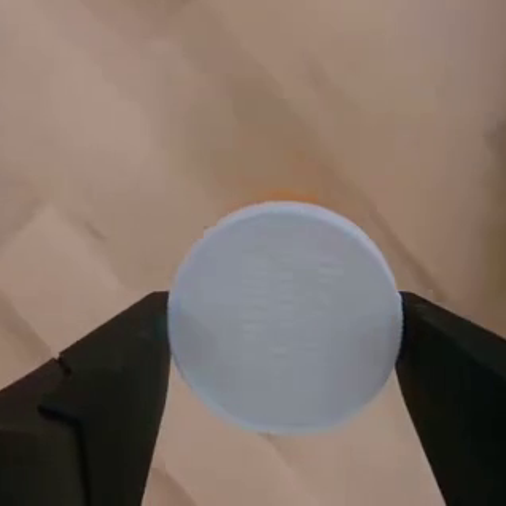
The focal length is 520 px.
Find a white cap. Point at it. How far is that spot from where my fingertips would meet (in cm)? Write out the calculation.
Where the fingertips would meet: at (286, 310), depth: about 10.9 cm
White cap: at (285, 299), depth: about 9.4 cm
Forward = object depth - fingertip depth = 9.4 - 10.9 = -1.5 cm
Right of the fingertips: about -0.2 cm
Down from the fingertips: about -0.4 cm
Straight-line distance = sqrt(forward^2 + right^2 + down^2) = sqrt((-1.5)^2 + (-0.2)^2 + (-0.4)^2) = 1.6 cm
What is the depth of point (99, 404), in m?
0.063
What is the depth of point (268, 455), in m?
0.212
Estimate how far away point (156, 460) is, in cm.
21.3
